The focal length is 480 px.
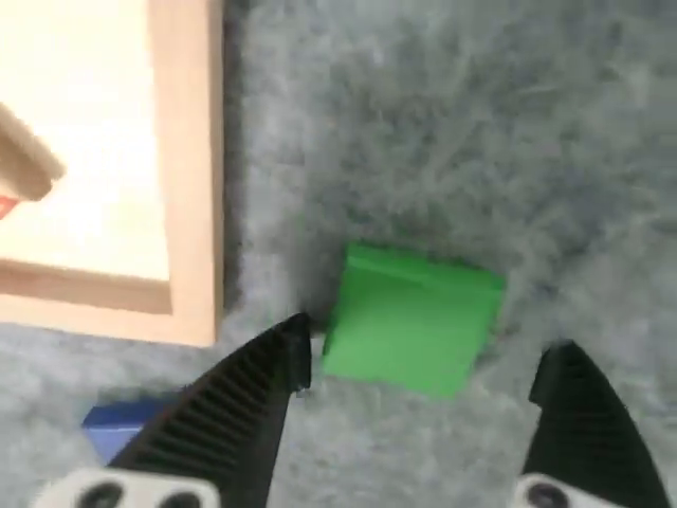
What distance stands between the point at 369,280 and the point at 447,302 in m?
0.02

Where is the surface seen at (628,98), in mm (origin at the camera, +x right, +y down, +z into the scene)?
(55, -27, 89)

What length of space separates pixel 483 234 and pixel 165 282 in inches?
2.97

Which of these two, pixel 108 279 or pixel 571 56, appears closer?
pixel 571 56

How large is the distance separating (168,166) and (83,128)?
0.02 m

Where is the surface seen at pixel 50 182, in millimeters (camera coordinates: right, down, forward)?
(-61, -14, 104)

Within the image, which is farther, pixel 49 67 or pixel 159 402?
pixel 159 402

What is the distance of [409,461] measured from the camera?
150 millimetres

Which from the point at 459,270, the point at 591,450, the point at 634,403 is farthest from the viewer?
the point at 634,403

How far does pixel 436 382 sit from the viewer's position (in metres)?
0.12

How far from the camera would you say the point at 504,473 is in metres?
0.15

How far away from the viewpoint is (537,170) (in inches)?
3.85

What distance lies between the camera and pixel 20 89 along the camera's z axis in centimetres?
9.4

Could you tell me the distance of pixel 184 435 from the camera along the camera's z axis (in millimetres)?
86

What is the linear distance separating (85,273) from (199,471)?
0.06 m

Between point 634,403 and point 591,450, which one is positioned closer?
point 591,450

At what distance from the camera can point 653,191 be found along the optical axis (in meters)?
0.10

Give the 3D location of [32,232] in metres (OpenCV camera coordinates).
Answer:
(-0.069, -0.004, 0.111)

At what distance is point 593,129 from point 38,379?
15.9 centimetres

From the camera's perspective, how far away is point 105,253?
0.11 metres

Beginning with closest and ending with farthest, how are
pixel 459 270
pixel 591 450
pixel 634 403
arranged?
pixel 591 450 < pixel 459 270 < pixel 634 403

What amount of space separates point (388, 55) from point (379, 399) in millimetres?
92

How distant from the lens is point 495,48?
86mm
